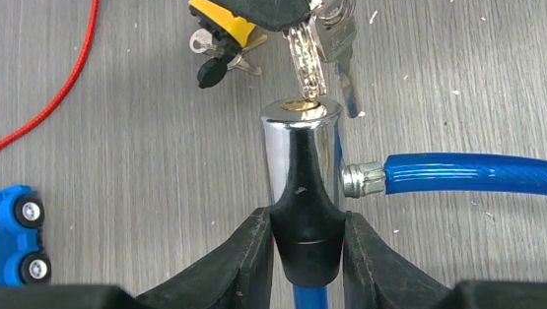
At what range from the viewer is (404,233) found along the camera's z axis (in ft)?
0.853

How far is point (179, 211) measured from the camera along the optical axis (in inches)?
12.85

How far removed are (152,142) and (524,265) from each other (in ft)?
0.903

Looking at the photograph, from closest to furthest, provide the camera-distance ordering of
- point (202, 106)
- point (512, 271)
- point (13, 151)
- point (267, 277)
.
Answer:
point (267, 277) → point (512, 271) → point (202, 106) → point (13, 151)

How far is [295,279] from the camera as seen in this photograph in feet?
0.459

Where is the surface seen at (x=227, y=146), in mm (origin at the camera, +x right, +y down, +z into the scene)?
(-33, -6, 318)

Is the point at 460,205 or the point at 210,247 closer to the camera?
the point at 460,205

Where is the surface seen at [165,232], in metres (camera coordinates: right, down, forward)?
(-0.081, 0.060, 0.329)

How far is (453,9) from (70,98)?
31.6 centimetres

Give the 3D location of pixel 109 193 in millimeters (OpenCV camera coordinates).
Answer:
(-130, 32, 354)

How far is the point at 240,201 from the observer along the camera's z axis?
1.009 feet

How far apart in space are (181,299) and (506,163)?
0.377ft

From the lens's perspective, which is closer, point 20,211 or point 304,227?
point 304,227

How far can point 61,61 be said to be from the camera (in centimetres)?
39.4

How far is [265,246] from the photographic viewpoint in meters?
0.117

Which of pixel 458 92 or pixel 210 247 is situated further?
pixel 210 247

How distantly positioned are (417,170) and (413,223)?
0.452 feet

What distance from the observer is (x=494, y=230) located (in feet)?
0.787

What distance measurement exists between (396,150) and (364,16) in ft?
0.315

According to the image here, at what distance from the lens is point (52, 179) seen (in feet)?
1.247

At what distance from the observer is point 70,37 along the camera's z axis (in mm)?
394

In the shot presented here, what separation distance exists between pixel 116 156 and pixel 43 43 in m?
0.139

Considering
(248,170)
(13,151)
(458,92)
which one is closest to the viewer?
(458,92)
